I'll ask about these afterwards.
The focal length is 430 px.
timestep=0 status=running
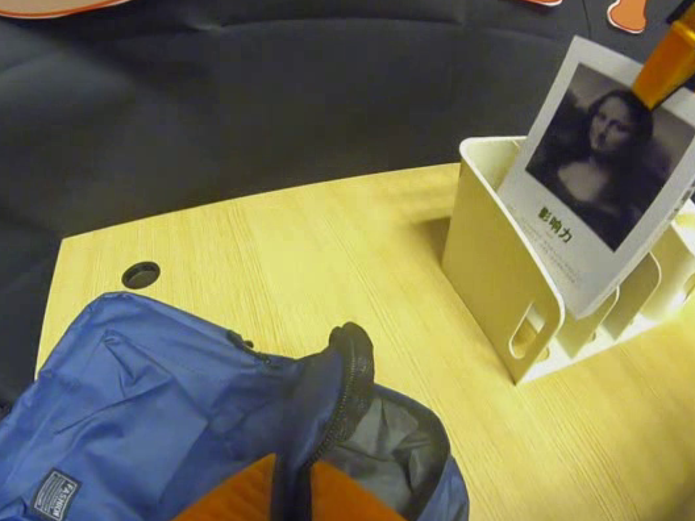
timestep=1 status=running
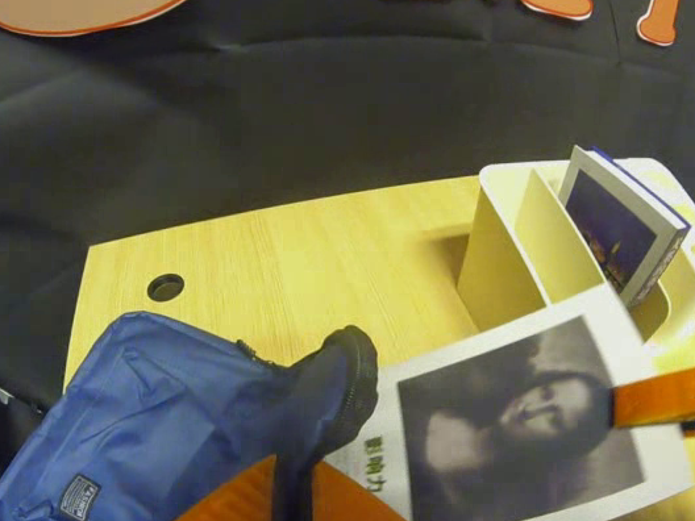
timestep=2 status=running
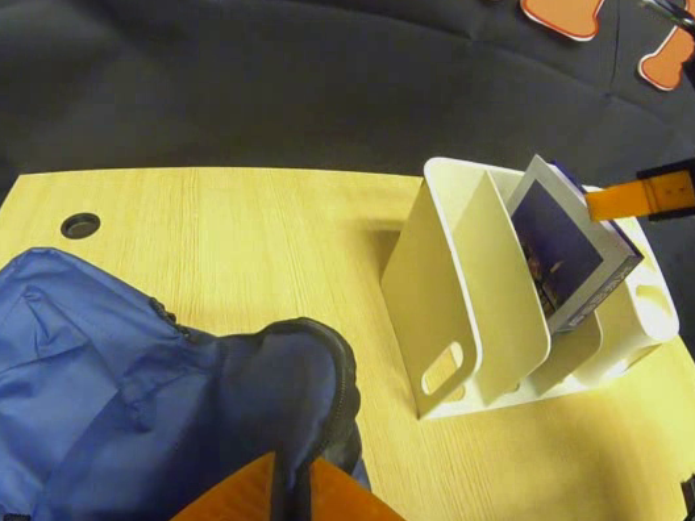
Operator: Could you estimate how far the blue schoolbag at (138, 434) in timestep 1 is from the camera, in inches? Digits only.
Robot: 12.3
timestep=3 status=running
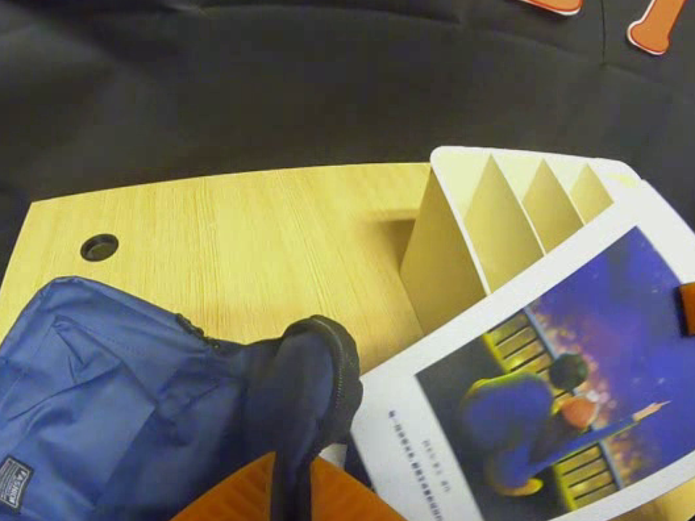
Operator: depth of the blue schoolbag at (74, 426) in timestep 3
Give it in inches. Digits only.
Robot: 10.4
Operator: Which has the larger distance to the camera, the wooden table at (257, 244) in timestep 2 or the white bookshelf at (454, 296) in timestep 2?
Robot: wooden table
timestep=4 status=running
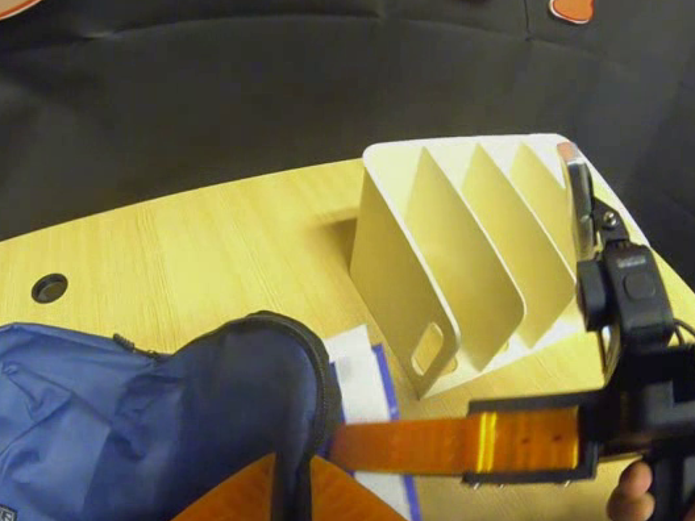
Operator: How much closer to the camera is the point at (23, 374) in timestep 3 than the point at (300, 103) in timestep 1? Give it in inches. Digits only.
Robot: 10.6
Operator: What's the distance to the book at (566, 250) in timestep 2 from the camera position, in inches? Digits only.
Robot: 15.9
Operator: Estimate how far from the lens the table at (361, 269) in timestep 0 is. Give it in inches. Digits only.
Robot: 23.2
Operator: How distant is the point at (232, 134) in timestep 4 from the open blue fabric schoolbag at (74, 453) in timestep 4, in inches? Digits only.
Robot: 20.7
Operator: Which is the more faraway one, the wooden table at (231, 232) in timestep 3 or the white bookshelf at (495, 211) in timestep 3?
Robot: wooden table
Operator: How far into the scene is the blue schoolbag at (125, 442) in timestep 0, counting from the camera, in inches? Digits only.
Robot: 10.6
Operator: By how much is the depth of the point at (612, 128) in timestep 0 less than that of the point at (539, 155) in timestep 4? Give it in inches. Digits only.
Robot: 9.3
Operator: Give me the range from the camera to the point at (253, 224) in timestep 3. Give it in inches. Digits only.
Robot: 24.3
